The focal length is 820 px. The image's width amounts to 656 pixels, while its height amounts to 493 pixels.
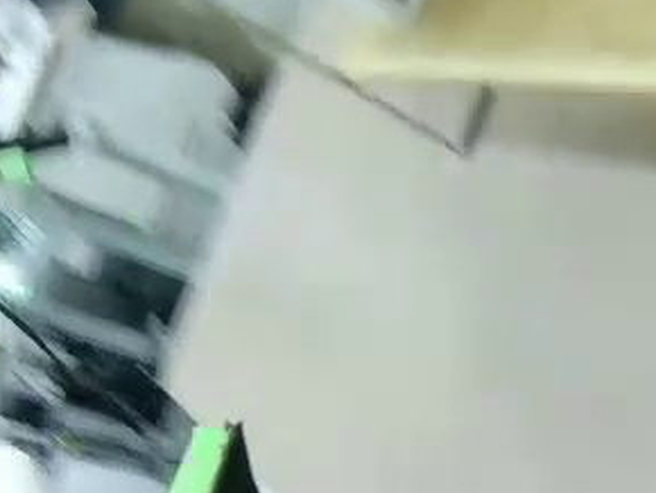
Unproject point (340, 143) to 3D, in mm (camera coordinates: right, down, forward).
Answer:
(14, -120, 959)

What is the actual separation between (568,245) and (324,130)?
441mm

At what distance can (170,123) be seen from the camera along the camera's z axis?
2.894 meters

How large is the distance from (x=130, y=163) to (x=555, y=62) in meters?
2.449

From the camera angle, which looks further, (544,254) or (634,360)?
(544,254)

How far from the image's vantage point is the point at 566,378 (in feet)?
1.925

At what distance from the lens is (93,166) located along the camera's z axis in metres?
2.751

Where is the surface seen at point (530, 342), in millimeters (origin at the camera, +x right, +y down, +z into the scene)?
(157, 76, 628)

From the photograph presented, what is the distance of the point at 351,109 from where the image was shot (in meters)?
0.960

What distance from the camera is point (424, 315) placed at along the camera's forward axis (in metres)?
0.742

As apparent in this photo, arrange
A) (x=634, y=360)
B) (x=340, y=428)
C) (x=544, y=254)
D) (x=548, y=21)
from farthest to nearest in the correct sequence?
(x=340, y=428) > (x=544, y=254) > (x=634, y=360) > (x=548, y=21)

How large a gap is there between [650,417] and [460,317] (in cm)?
21.6

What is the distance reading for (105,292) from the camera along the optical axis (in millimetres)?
2724

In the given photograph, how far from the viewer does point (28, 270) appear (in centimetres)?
262.1

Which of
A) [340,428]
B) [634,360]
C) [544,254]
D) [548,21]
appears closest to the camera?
[548,21]

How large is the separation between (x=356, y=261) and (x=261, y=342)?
176 millimetres

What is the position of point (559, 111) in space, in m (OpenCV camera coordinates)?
(0.198, -0.114, 0.681)

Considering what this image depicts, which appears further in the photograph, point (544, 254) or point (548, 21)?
point (544, 254)

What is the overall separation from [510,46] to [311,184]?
52.1cm

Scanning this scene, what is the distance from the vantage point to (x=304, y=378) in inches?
33.80

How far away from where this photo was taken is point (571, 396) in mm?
578

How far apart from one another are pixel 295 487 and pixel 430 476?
0.635ft
